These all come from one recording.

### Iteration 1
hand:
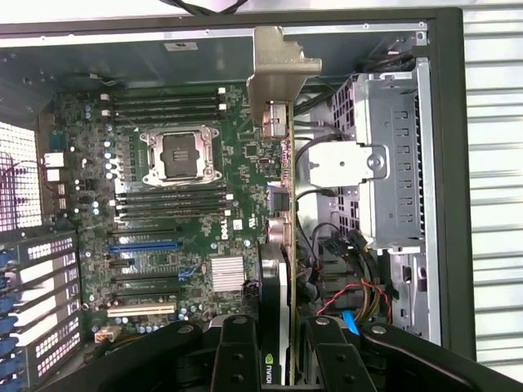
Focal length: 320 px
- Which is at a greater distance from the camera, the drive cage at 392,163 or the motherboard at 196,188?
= motherboard

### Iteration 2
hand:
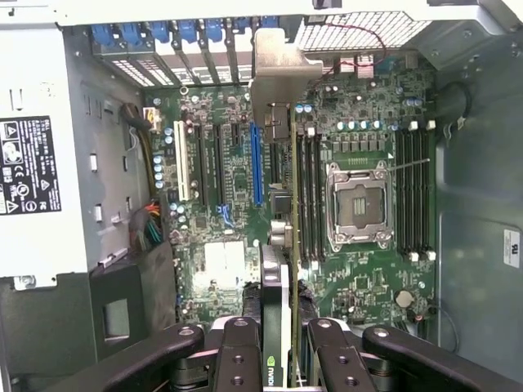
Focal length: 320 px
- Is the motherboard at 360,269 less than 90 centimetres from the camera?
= Yes.
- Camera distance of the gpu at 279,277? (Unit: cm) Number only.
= 13.1
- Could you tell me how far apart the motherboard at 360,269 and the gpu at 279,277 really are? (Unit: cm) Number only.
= 27.7
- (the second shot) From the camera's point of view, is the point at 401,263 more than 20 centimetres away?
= Yes.
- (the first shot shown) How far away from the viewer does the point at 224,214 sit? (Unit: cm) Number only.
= 42.5
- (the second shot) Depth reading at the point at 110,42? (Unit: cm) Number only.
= 23.9
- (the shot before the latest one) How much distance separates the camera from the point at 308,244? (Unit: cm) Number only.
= 41.7
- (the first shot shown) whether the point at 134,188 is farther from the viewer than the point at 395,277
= Yes.
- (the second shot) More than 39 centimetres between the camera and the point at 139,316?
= No.
